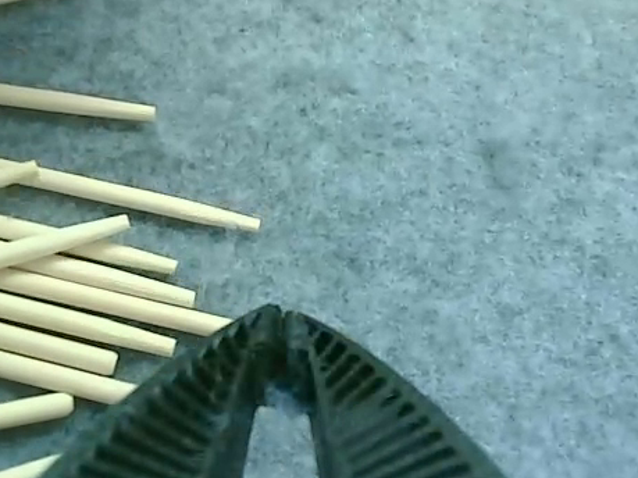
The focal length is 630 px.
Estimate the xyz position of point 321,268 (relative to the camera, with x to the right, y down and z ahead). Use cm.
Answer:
(0.1, 0.8, 17.7)

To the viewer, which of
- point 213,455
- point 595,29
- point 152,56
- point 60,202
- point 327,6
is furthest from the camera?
point 595,29

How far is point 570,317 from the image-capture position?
0.190 meters

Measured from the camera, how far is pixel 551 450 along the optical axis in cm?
17.5

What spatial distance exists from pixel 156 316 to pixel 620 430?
0.437 feet

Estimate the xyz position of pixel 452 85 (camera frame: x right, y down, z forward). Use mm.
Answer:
(45, -52, 211)

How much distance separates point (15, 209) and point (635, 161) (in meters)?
0.198

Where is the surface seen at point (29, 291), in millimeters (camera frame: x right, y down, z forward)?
(-70, 13, 154)

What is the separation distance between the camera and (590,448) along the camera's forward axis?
0.178 m

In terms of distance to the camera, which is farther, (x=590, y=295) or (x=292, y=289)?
(x=590, y=295)

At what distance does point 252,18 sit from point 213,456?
0.498 feet

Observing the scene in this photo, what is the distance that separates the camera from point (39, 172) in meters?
0.165

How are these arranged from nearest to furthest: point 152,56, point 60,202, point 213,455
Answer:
point 213,455
point 60,202
point 152,56

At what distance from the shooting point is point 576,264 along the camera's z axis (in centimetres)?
19.7

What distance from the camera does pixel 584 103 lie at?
8.73 inches

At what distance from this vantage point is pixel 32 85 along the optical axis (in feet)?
0.577

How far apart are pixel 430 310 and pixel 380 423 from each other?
8.7cm

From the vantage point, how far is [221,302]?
0.168 m

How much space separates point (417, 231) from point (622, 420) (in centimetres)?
7.9

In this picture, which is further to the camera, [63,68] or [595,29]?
[595,29]

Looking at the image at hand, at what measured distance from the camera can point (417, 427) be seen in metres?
0.095

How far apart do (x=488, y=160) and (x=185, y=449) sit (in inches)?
5.74

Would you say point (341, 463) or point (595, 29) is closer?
point (341, 463)
